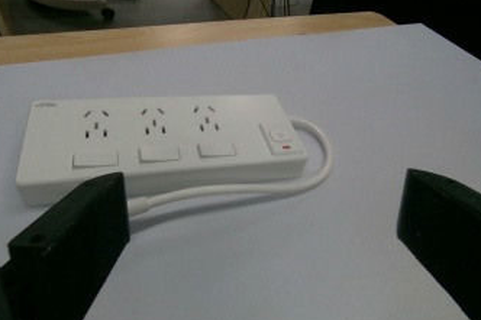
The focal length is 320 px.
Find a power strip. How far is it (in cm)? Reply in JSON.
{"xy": [181, 142], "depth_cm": 24.5}
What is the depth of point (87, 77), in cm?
31.7
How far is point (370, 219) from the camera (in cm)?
25.9
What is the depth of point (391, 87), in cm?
41.0
